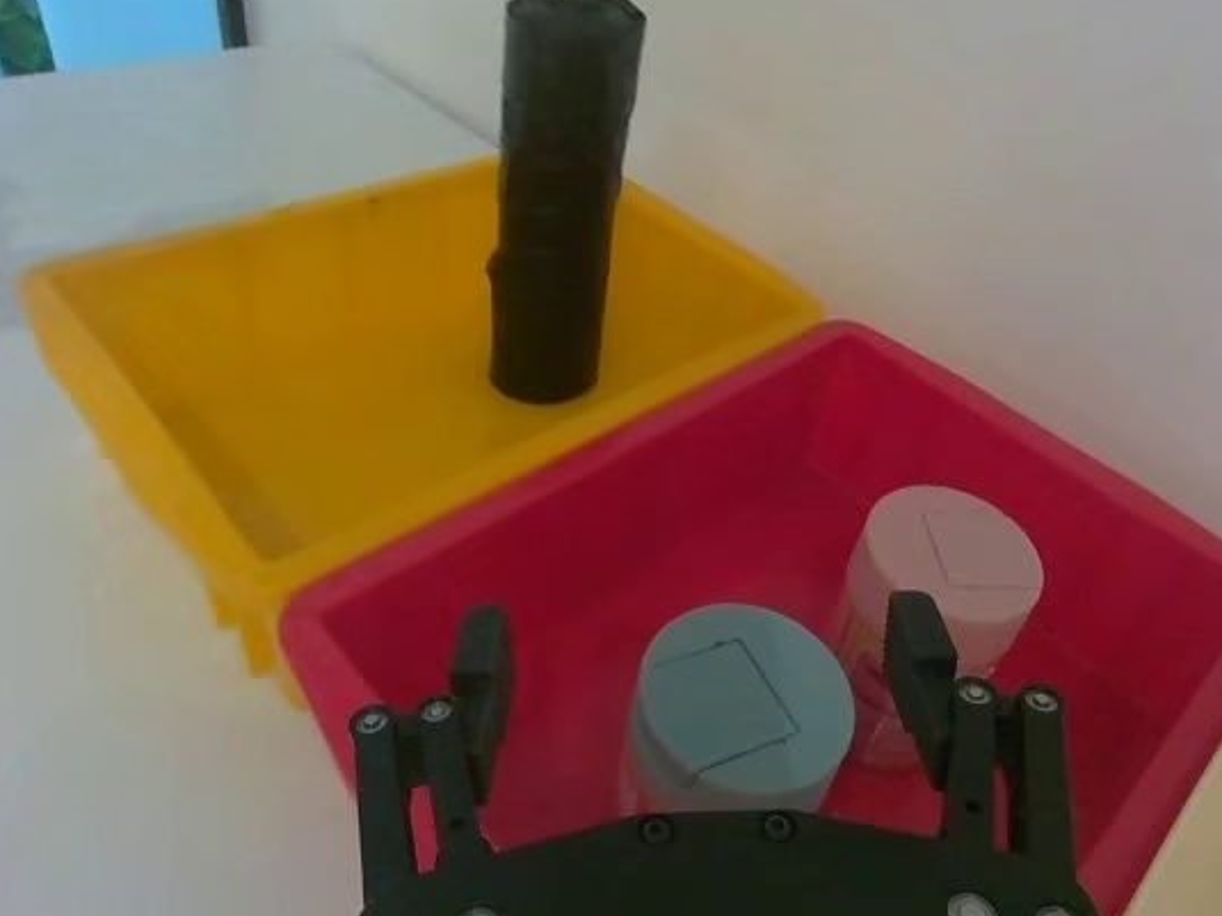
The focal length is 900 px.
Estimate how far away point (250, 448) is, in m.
0.336
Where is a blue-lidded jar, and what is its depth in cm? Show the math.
Location: (736, 709)
Opposite edges: (633, 706), (855, 706)
Apparent span = 855 - 633 = 222 px
Actual span ≈ 4.4 cm
Distance from the camera = focal length × actual span / apparent span = 900 × 4.4 / 222 = 17.8 cm
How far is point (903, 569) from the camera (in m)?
0.219
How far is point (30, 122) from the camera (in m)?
0.520
